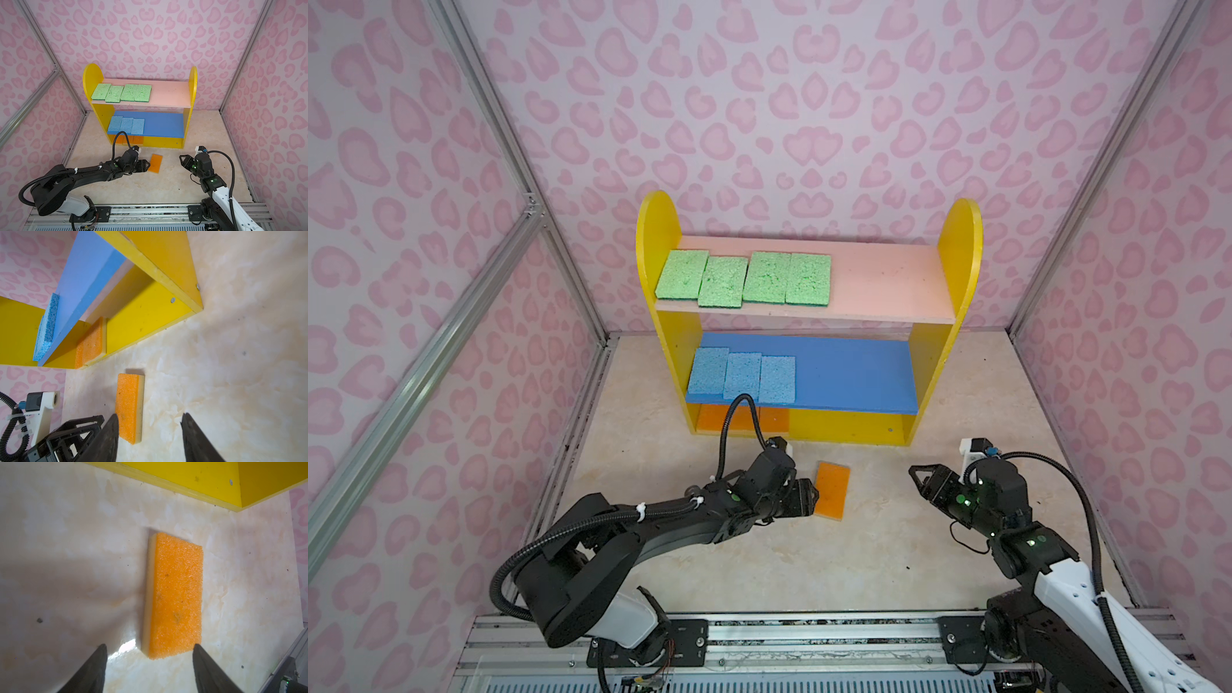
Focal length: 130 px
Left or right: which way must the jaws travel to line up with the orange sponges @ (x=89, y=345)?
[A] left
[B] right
[A] left
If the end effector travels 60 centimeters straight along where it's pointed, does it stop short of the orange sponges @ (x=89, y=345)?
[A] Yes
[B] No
[B] No
